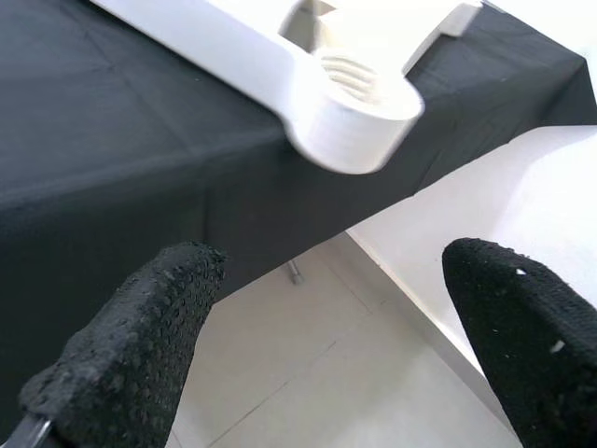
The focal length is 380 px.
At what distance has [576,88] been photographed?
565 mm

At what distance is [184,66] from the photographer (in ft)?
0.705

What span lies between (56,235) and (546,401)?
16.0 cm

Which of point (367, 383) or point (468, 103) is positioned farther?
point (367, 383)

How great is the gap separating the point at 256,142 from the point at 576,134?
0.648 m

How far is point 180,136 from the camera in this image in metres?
0.180

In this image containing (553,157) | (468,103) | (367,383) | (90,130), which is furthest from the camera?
(367,383)

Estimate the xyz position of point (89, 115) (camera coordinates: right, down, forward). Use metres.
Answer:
(-0.094, -0.049, 0.170)

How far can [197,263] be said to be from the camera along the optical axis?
3.28 inches

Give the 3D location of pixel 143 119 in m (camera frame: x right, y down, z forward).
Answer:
(-0.073, -0.049, 0.179)

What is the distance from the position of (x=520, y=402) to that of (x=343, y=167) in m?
0.153

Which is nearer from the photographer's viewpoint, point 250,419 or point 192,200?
point 192,200

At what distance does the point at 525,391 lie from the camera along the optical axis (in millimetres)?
68

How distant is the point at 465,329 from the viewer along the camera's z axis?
9.0 cm

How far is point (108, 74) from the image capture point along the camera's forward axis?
0.193m

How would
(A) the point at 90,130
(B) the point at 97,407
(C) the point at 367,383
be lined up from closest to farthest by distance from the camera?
(B) the point at 97,407, (A) the point at 90,130, (C) the point at 367,383

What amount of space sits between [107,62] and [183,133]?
6.3 cm

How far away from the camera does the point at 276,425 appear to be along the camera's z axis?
769 millimetres

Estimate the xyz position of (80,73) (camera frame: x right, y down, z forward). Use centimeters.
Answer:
(-10.8, -7.4, 18.7)

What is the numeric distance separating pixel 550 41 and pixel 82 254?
27.39 inches

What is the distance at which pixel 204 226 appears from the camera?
0.201m

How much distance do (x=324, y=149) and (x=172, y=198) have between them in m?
0.081

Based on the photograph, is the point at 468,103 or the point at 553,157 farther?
the point at 553,157
